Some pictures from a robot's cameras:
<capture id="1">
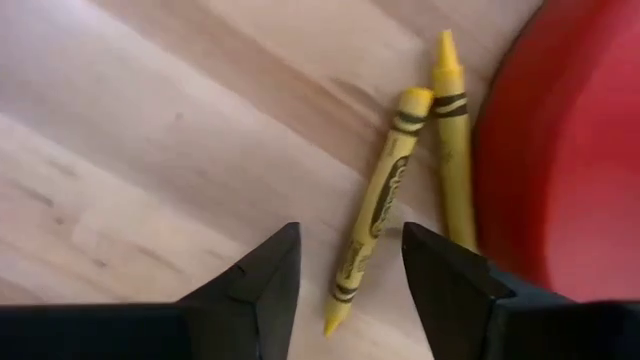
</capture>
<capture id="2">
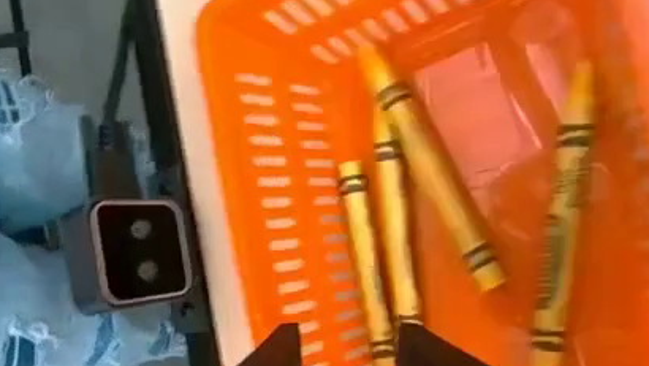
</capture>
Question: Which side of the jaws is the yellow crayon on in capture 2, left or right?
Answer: right

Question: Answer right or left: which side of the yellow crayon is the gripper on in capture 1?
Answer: left

